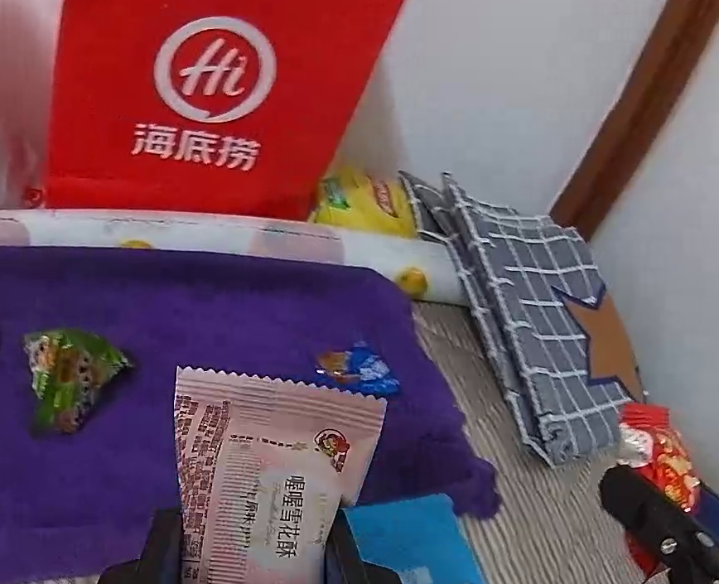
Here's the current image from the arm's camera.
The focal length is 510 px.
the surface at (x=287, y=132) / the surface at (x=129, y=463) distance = 27 cm
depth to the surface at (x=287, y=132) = 39 cm
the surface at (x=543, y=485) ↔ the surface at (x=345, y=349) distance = 21 cm
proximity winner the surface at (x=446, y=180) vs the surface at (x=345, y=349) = The surface at (x=345, y=349)
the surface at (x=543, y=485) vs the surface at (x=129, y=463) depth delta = 15 cm
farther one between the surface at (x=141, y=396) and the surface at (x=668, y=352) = The surface at (x=668, y=352)
